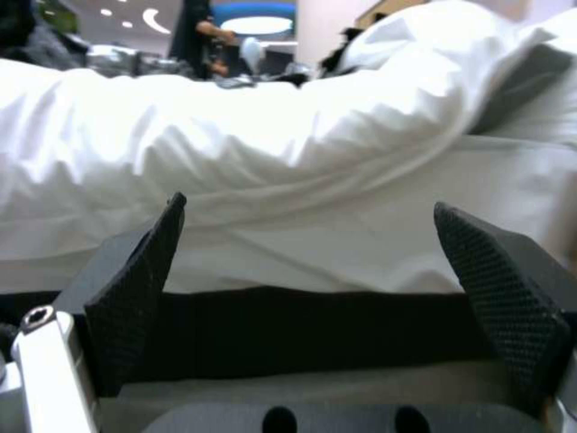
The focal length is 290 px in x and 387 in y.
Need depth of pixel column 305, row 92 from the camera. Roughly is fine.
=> Approx. 16 in.
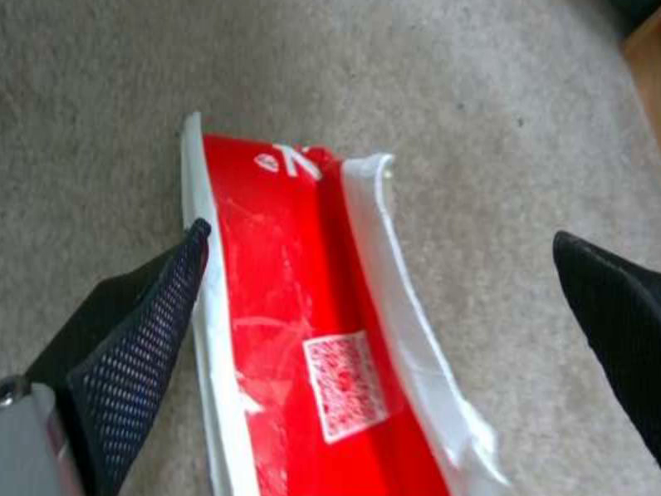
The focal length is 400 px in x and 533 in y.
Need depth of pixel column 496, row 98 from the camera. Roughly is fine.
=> Approx. 13 in.
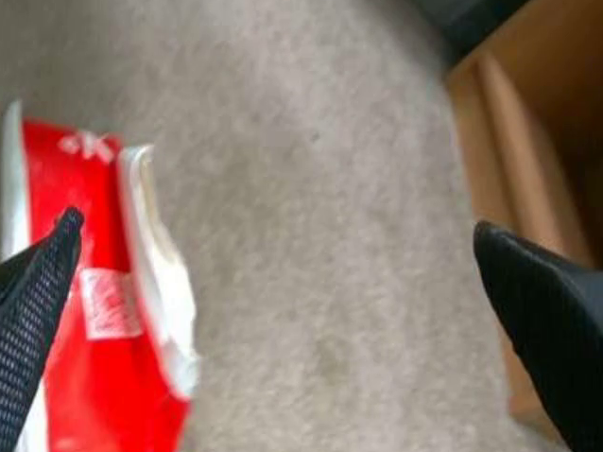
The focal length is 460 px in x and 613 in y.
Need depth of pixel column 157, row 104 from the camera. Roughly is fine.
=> Approx. 13 in.
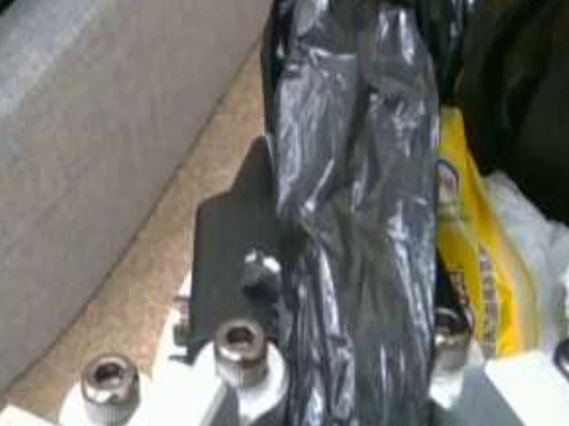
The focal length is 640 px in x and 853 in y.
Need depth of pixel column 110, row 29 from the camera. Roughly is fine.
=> Approx. 16 in.
